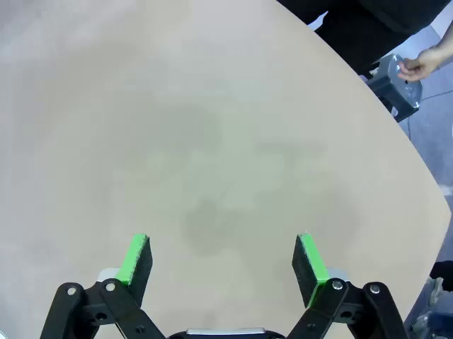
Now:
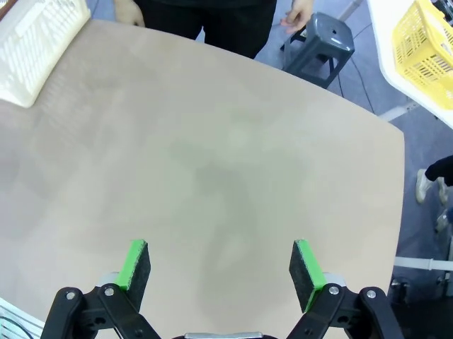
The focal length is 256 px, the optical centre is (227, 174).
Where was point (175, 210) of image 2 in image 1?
[109, 174]
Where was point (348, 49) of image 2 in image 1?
[414, 105]
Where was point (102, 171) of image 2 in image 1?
[52, 83]
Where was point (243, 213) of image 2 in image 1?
[204, 226]
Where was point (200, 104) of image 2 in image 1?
[219, 51]
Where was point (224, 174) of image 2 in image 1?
[203, 157]
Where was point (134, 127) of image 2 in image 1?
[119, 44]
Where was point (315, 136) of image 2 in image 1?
[356, 167]
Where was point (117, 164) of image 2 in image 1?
[72, 81]
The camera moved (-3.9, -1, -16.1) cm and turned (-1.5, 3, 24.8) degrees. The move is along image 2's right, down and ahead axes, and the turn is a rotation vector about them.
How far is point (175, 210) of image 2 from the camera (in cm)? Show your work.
In image 1: (109, 174)
Lens distortion: too large to triangulate
Estimated depth ≈ 39.4 cm
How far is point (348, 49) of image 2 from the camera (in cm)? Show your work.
In image 1: (414, 105)
Lens distortion: too large to triangulate
Estimated depth ≈ 111.7 cm
